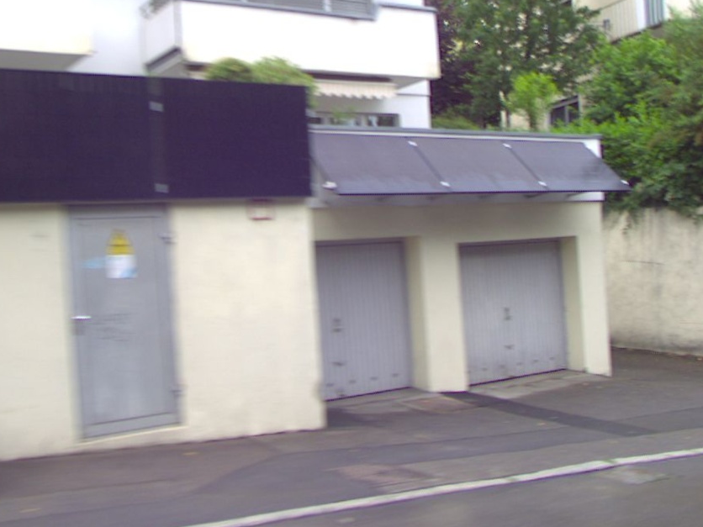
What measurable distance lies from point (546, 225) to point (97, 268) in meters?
7.50

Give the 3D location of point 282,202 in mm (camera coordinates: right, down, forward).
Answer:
(-728, -605, 8694)

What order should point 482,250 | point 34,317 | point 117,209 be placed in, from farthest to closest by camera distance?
point 482,250 → point 117,209 → point 34,317

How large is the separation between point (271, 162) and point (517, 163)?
14.9 feet

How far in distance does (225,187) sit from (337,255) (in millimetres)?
3180

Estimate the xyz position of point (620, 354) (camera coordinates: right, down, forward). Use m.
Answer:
(4.81, 1.60, 16.08)

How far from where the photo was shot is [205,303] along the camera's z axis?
26.5 feet

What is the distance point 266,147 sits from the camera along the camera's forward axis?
8.46m

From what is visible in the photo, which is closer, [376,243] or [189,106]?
[189,106]

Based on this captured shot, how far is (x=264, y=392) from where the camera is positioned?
27.7 feet

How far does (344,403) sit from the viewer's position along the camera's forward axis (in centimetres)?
1066

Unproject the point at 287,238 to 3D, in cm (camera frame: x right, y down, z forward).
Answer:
(-69, -25, 870)

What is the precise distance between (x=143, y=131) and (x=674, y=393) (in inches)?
301

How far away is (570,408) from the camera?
34.3 ft

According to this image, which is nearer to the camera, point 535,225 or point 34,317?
point 34,317

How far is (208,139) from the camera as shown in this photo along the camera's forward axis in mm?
7973

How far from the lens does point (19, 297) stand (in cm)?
699

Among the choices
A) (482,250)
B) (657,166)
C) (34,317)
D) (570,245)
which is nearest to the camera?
(34,317)

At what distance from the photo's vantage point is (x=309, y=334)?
10.8 m

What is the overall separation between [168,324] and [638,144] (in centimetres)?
1186

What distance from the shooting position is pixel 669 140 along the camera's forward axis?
1637 centimetres

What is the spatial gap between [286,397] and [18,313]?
290 centimetres
